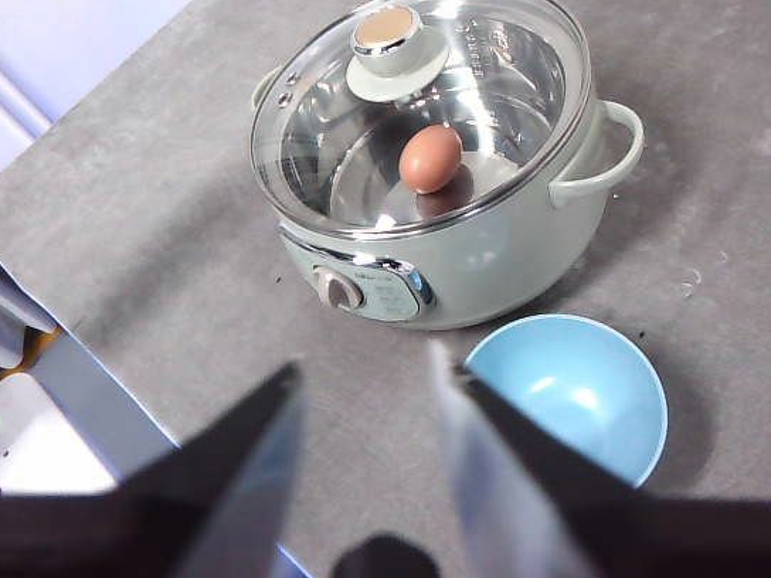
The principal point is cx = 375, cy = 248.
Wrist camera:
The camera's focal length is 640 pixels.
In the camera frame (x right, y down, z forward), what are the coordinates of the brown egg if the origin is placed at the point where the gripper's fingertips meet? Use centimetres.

(4.1, -9.4, 33.7)

